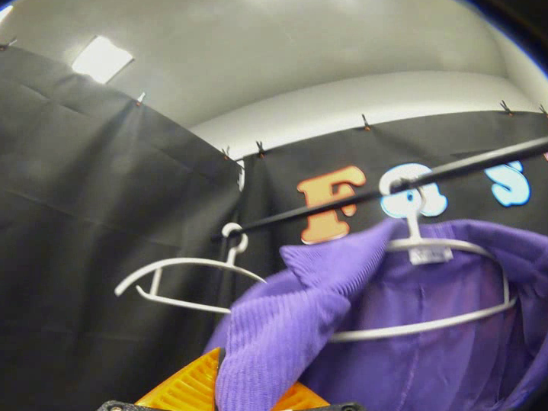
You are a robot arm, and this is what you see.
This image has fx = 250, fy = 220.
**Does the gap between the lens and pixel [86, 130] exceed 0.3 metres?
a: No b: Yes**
b

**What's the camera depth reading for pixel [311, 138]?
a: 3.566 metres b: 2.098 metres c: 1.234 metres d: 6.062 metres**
c

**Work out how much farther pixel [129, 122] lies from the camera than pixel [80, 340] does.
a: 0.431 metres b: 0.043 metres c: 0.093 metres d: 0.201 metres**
a

